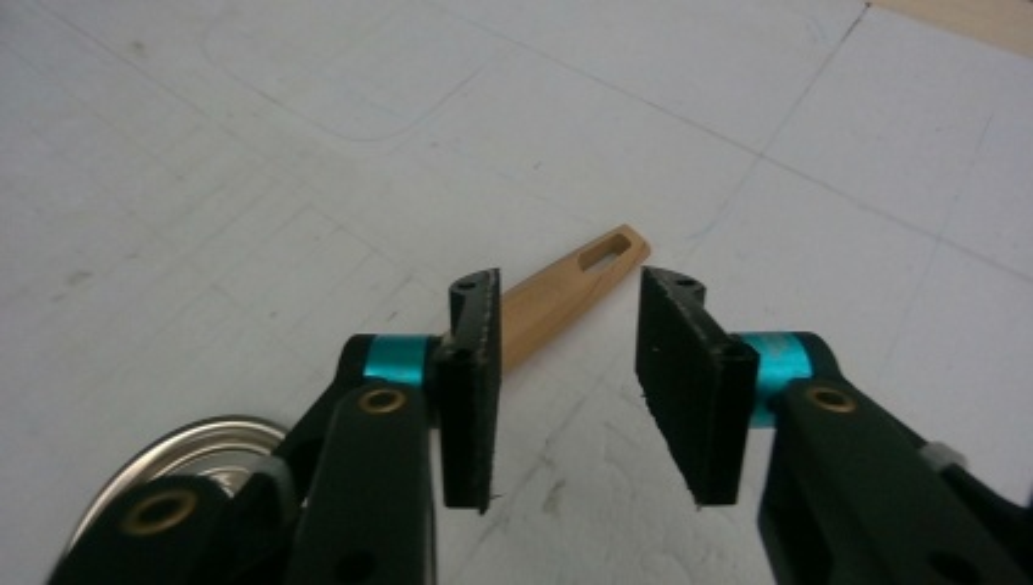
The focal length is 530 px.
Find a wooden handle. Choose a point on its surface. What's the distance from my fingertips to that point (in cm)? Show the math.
Where the fingertips would meet: pixel (557, 322), depth ≈ 11.2 cm
Wooden handle: pixel (549, 298), depth ≈ 17.6 cm
Ahead = object depth − fingertip depth = 17.6 − 11.2 = 6.4 cm
Right of the fingertips ≈ 0.2 cm
Down from the fingertips ≈ -0.4 cm
Total distance = √(ahead² + right² + down²) = √(6.4² + 0.2² + (-0.4)²) = 6.4 cm
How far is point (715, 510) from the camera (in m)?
0.154
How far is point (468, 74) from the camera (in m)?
0.253
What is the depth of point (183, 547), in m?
0.050
